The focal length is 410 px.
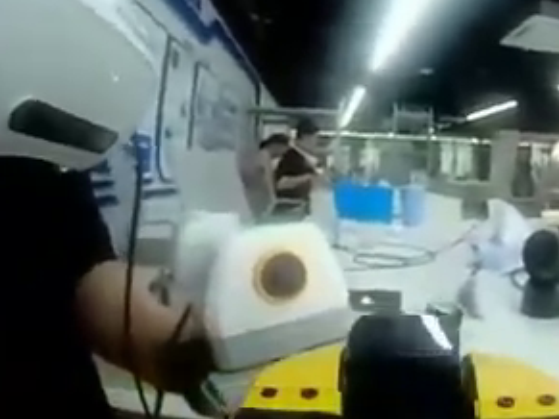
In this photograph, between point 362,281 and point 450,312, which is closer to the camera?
point 450,312

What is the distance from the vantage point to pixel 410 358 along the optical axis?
0.298 feet

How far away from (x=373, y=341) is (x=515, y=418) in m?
0.040

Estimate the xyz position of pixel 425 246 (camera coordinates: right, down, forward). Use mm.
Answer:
(376, 103, 1012)

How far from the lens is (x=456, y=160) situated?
4896 millimetres

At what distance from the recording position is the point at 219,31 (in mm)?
3709

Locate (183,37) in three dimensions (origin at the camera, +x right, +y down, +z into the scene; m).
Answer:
(-0.811, -1.241, 2.873)

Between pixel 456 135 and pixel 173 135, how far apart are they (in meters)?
3.675

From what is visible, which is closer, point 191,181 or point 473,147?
point 191,181

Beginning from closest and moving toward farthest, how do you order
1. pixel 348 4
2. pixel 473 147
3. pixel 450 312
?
1. pixel 450 312
2. pixel 348 4
3. pixel 473 147

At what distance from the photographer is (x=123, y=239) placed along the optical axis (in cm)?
201.1

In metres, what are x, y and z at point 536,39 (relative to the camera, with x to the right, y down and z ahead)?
(2.459, -1.692, 3.159)

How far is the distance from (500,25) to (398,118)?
218.9cm

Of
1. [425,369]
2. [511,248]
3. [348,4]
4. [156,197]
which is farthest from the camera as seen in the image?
[348,4]

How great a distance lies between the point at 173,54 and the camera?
277.3cm

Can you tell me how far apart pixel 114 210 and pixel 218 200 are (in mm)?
842

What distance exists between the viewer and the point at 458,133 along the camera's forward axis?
488.6 cm

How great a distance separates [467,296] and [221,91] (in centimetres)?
389.6

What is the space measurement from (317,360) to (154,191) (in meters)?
2.807

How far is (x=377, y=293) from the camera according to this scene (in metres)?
0.649

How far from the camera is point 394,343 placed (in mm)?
95

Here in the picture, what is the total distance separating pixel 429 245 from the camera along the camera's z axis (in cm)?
105.2

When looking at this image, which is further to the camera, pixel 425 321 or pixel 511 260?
pixel 511 260
